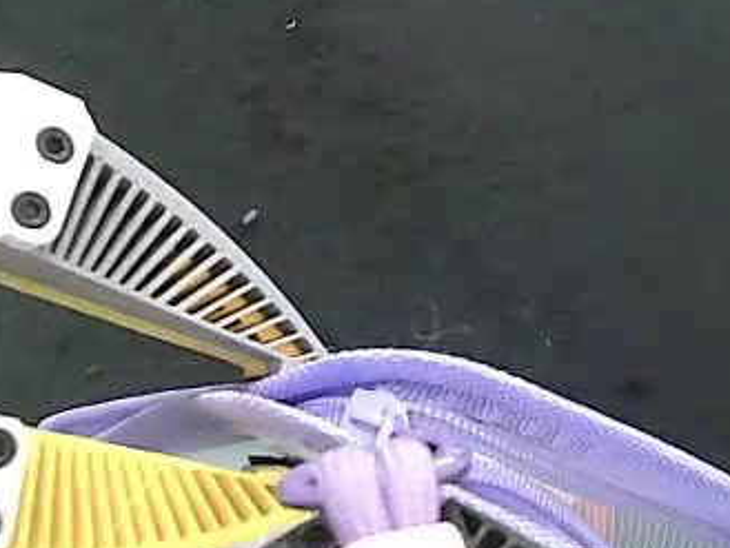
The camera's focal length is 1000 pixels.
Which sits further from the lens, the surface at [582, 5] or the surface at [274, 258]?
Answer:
The surface at [582, 5]
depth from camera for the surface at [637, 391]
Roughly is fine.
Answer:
36 centimeters
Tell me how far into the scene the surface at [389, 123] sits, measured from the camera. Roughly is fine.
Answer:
41 centimeters
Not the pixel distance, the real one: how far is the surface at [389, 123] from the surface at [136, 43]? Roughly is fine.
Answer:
10 centimeters
